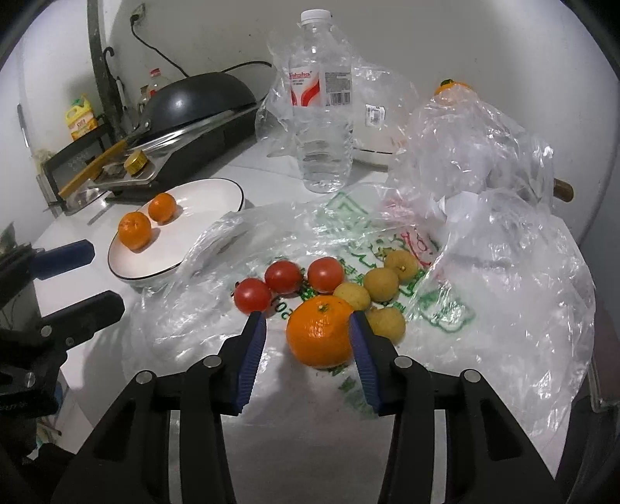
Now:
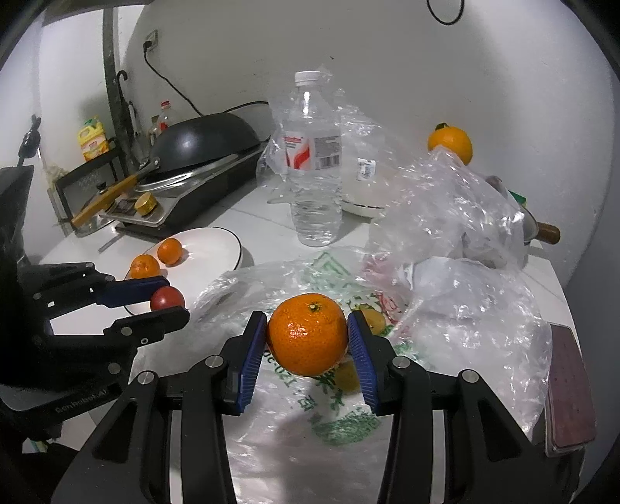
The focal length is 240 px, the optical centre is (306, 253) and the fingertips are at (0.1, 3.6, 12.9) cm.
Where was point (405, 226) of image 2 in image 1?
[431, 158]
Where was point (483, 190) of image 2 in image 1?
[509, 123]
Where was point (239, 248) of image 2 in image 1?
[241, 197]
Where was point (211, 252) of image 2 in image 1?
[209, 204]
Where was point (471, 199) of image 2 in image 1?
[500, 129]
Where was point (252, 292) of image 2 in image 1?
[259, 238]
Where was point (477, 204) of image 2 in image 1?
[508, 134]
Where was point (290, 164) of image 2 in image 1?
[296, 102]
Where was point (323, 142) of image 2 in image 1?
[334, 77]
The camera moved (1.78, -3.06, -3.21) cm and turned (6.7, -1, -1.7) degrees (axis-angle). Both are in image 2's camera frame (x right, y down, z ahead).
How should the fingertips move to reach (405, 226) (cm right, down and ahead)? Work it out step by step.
In image 1: (431, 158)
Lens distortion: too large to triangulate
Depth by eye ~ 21.0 cm
Right of the camera ~ 9.3 cm
Down from the camera ~ -2.6 cm
Offset = (right, down, depth) - fingertips = (9.3, -2.6, 21.0) - (0.1, 3.6, 12.9) = (9.2, -6.2, 8.1) cm
Between the fingers? no
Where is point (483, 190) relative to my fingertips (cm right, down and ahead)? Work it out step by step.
In image 1: (509, 123)
Lens distortion: too large to triangulate
Depth by eye ~ 15.4 cm
Right of the camera ~ 14.7 cm
Down from the camera ~ -5.2 cm
Offset = (right, down, depth) - fingertips = (14.7, -5.2, 15.4) - (0.1, 3.6, 12.9) = (14.6, -8.8, 2.5) cm
Between the fingers? no
